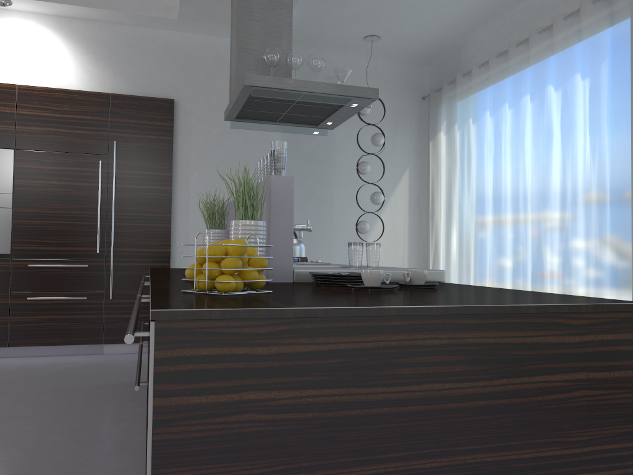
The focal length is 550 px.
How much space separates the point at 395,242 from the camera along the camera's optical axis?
7.10m

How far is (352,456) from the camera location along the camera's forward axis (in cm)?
121

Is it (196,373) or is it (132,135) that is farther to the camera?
(132,135)

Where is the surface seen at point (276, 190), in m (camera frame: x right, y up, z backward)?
(-0.17, 0.20, -2.29)

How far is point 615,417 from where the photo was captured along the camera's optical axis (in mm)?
1420

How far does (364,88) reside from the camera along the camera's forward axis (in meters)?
3.67

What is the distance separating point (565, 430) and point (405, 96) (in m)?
6.31

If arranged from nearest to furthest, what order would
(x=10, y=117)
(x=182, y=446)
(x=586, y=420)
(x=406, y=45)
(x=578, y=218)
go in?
(x=182, y=446) < (x=586, y=420) < (x=578, y=218) < (x=10, y=117) < (x=406, y=45)

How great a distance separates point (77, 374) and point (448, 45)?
5322 millimetres

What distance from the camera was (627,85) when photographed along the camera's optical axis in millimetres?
4134

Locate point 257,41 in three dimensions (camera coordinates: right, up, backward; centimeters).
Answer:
(-40, 134, -375)

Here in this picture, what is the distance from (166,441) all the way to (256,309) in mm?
314

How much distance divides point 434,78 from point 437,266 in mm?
2449

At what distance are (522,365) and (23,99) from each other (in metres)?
5.14

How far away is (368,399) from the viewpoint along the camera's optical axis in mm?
1223

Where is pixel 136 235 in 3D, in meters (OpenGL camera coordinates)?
(-1.74, 0.01, -5.30)

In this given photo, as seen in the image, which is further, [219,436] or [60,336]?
[60,336]

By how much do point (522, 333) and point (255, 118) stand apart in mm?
3341

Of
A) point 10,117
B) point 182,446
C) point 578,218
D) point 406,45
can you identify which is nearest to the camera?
point 182,446

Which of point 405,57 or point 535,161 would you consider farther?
point 405,57

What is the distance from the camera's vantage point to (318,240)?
268 inches

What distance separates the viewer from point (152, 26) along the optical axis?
541cm

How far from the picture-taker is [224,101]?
5643mm
